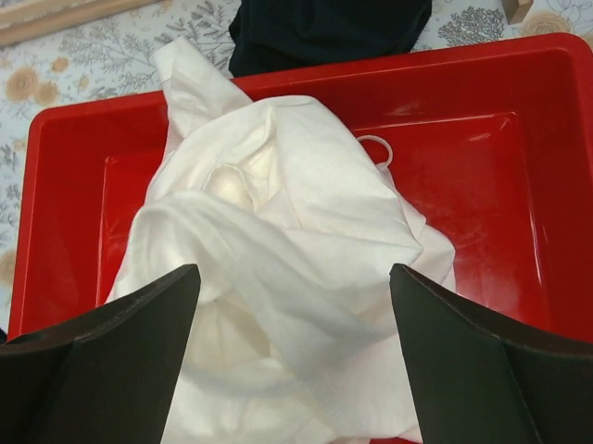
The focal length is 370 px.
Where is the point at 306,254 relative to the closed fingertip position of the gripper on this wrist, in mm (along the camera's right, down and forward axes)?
(7, -3, 52)

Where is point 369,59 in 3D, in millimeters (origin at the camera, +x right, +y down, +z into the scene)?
(53, -122, 264)

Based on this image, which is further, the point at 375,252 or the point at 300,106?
the point at 300,106

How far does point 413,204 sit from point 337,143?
0.106m

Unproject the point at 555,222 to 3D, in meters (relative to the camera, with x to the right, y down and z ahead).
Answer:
(0.188, -0.003, 0.261)

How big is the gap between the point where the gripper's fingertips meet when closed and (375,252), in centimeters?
6.8

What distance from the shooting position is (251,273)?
197 mm

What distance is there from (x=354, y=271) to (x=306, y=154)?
8.6cm

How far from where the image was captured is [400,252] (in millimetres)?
199

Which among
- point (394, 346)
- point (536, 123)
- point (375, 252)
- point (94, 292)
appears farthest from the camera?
point (94, 292)

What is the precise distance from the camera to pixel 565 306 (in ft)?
0.830

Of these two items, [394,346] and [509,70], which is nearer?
[394,346]

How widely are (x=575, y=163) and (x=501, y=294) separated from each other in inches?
4.33

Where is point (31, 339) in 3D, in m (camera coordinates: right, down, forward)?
(-0.054, 0.023, 0.073)

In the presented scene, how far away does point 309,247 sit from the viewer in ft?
0.667

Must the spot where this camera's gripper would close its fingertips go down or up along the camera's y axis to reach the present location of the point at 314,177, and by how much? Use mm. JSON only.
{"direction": "up", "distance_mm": 51}

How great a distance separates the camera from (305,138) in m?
0.247

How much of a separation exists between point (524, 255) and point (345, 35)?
219mm

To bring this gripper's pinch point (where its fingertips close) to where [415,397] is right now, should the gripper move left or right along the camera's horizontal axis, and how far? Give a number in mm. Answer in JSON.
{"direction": "right", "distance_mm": 40}

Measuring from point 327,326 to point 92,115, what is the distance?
0.267 meters

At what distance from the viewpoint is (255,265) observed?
197 mm

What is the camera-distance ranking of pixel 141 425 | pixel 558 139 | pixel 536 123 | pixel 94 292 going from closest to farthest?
pixel 141 425 → pixel 558 139 → pixel 536 123 → pixel 94 292

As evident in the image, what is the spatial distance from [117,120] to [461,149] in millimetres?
300

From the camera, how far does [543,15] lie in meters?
0.322

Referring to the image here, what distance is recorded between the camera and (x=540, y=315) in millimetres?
274

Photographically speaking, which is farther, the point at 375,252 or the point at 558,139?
the point at 558,139

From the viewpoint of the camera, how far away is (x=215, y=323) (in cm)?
21.5
